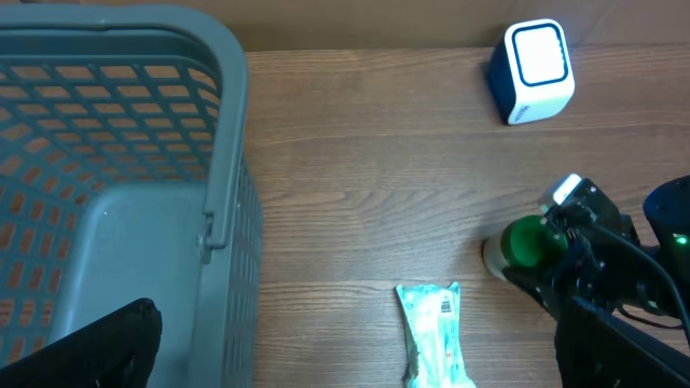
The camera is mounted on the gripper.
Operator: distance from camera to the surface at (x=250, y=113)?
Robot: Somewhere near 54.0cm.
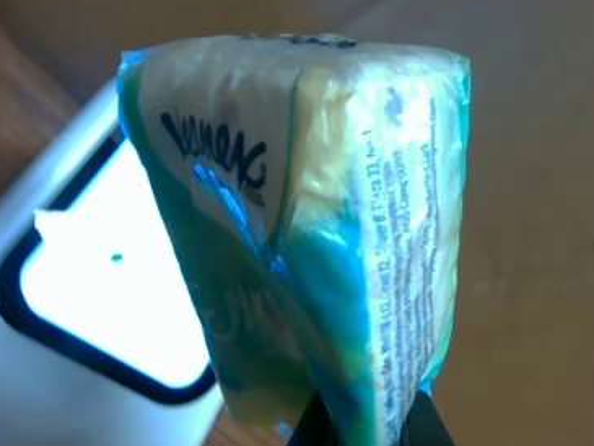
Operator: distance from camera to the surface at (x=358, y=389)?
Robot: Somewhere near 7.1cm.
